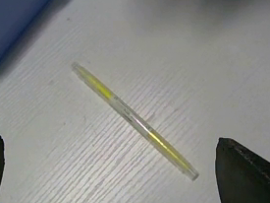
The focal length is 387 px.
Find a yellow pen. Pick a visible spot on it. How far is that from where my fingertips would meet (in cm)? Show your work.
Where the fingertips would meet: at (107, 146), depth: about 14.9 cm
Yellow pen: at (134, 121), depth: about 34.9 cm
Forward = object depth - fingertip depth = 34.9 - 14.9 = 20.0 cm
Right of the fingertips: about 1.7 cm
Down from the fingertips: about 0.0 cm
Straight-line distance = sqrt(forward^2 + right^2 + down^2) = sqrt(20.0^2 + 1.7^2 + 0.0^2) = 20.1 cm
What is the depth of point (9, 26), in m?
0.37
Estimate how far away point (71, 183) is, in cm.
33.6
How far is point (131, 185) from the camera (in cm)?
33.0
